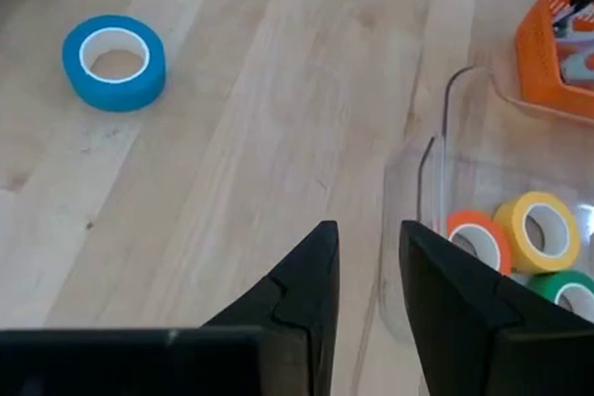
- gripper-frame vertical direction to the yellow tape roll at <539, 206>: down
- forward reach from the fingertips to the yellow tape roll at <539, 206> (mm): 208
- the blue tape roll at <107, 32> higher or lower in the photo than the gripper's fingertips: higher
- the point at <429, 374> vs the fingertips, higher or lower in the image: lower
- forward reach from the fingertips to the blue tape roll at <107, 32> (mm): 205
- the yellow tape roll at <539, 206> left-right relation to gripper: right
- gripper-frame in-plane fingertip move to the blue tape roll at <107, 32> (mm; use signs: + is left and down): [159, -37]
